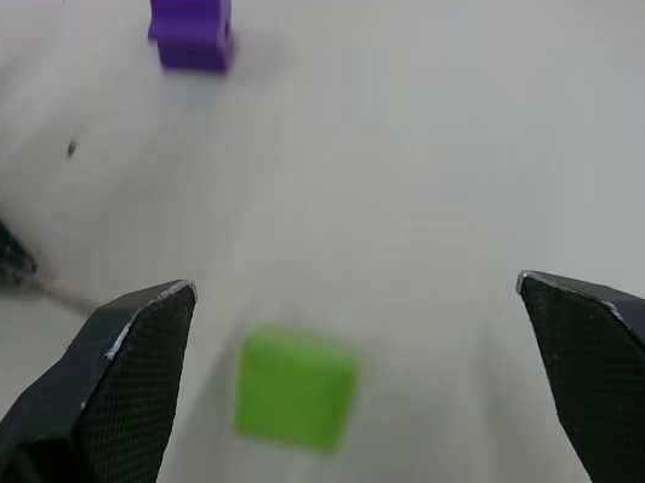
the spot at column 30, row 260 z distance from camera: 14.1 cm
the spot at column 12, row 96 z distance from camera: 18.6 cm
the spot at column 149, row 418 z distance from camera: 7.4 cm
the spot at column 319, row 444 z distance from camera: 11.5 cm
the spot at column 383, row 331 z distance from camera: 13.0 cm
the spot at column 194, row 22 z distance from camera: 18.1 cm
